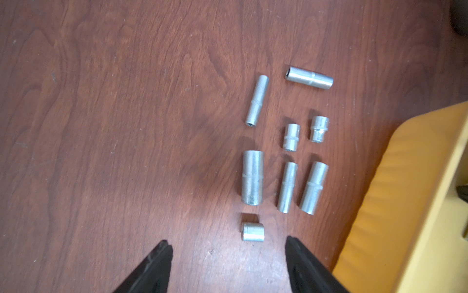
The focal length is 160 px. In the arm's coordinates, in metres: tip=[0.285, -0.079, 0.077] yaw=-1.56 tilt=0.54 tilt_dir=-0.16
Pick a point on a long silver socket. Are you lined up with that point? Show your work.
Long silver socket: pixel (319, 170)
Going straight down, the gripper lands at: (224, 208)
Gap right in the picture ≈ 0.091 m
Gap up in the picture ≈ 0.035 m
Picture right, in the arm's axes = (cos(yaw), sin(yaw)) = (cos(-1.56), sin(-1.56)) = (0.011, -1.000)
Picture up, in the arm's axes = (-sin(yaw), cos(yaw)) = (1.000, 0.011)
Move = gap right * picture right + gap up * picture up = 0.091 * (0.011, -1.000) + 0.035 * (1.000, 0.011) = (0.036, -0.091) m
Goal = tip + move = (0.285, -0.079) + (0.036, -0.091) = (0.321, -0.170) m
Distance to move = sqrt(0.036^2 + (-0.091)^2) = 0.098 m
Lined up (within 0.02 m)? 0.098 >= 0.02, so no
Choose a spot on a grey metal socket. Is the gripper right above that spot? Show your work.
Grey metal socket: pixel (262, 83)
Going straight down, the gripper lands at: (224, 208)
Gap right in the picture ≈ 0.036 m
Gap up in the picture ≈ 0.115 m
Picture right, in the arm's axes = (cos(yaw), sin(yaw)) = (cos(-1.56), sin(-1.56)) = (0.011, -1.000)
Picture up, in the arm's axes = (-sin(yaw), cos(yaw)) = (1.000, 0.011)
Move = gap right * picture right + gap up * picture up = 0.036 * (0.011, -1.000) + 0.115 * (1.000, 0.011) = (0.115, -0.035) m
Goal = tip + move = (0.285, -0.079) + (0.115, -0.035) = (0.400, -0.114) m
Distance to move = sqrt(0.115^2 + (-0.035)^2) = 0.120 m
Lined up (within 0.02 m)? 0.120 >= 0.02, so no
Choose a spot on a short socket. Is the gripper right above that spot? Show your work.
Short socket: pixel (293, 129)
Going straight down, the gripper lands at: (224, 208)
Gap right in the picture ≈ 0.066 m
Gap up in the picture ≈ 0.072 m
Picture right, in the arm's axes = (cos(yaw), sin(yaw)) = (cos(-1.56), sin(-1.56)) = (0.011, -1.000)
Picture up, in the arm's axes = (-sin(yaw), cos(yaw)) = (1.000, 0.011)
Move = gap right * picture right + gap up * picture up = 0.066 * (0.011, -1.000) + 0.072 * (1.000, 0.011) = (0.073, -0.065) m
Goal = tip + move = (0.285, -0.079) + (0.073, -0.065) = (0.358, -0.144) m
Distance to move = sqrt(0.073^2 + (-0.065)^2) = 0.098 m
Lined up (within 0.02 m)? 0.098 >= 0.02, so no
